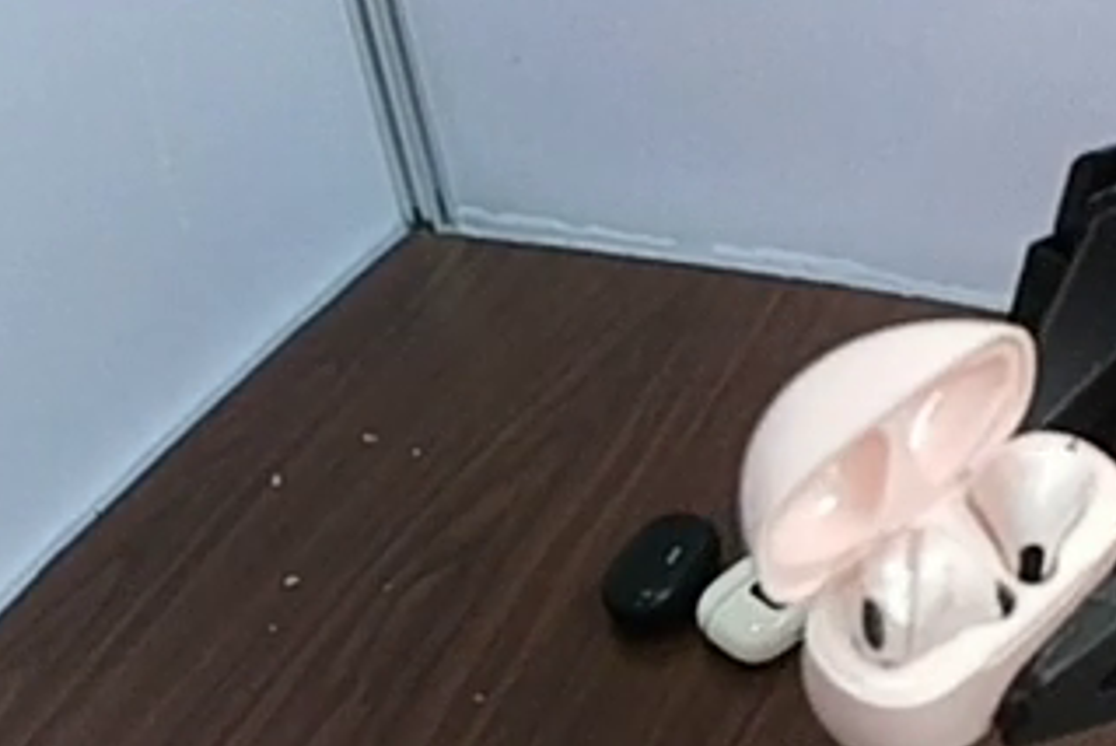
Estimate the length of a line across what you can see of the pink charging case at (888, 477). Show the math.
Actual size ≈ 4.3 cm
Edge pixels: (812, 368), (1019, 663)
Size in the image = sqrt((1019 - 812)^2 + (663 - 368)^2) = 360 px
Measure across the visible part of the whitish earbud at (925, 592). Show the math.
Actual size ≈ 1.3 cm
Edge pixels: (899, 536), (946, 638)
Size in the image = sqrt((946 - 899)^2 + (638 - 536)^2) = 112 px
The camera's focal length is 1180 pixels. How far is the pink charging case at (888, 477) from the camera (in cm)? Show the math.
Depth = focal length * actual size / size in the image = 1180 * 4.3 / 360 = 14.1 cm
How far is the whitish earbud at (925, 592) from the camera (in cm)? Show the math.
Depth = focal length * actual size / size in the image = 1180 * 1.3 / 112 = 13.7 cm
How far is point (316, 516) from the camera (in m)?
0.612
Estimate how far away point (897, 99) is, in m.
0.673
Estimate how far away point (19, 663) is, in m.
0.558
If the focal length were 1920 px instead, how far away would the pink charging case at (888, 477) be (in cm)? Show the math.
Depth = focal length * actual size / size in the image = 1920 * 4.3 / 360 = 22.9 cm
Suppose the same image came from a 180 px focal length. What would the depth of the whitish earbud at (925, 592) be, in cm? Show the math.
Depth = focal length * actual size / size in the image = 180 * 1.3 / 112 = 2.1 cm
